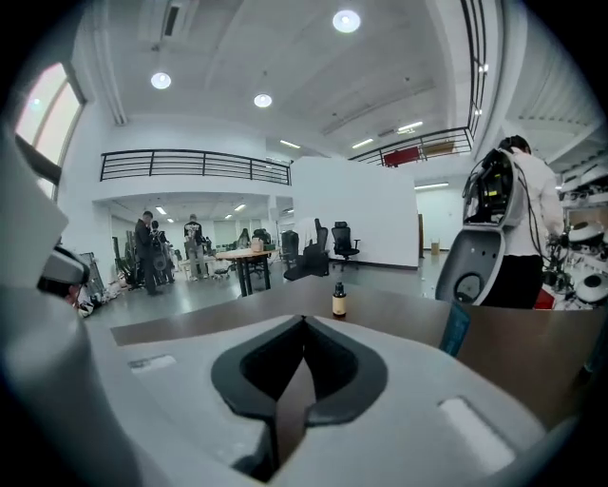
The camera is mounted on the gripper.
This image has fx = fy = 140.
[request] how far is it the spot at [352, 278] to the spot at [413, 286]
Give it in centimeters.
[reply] 109.4 cm
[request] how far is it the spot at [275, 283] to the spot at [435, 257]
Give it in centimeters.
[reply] 430.5 cm
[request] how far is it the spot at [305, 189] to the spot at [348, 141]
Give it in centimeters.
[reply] 491.5 cm
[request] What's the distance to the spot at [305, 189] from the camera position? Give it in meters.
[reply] 4.462 m
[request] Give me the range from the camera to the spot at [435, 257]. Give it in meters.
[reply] 3.221 m
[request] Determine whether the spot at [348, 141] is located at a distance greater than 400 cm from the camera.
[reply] Yes
